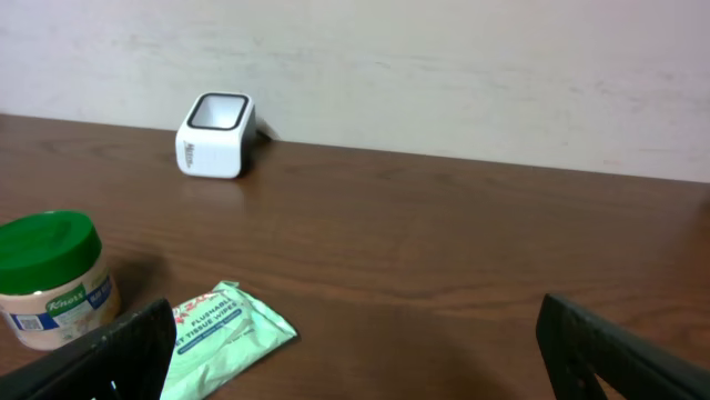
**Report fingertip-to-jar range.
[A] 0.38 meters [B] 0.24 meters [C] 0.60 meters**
B

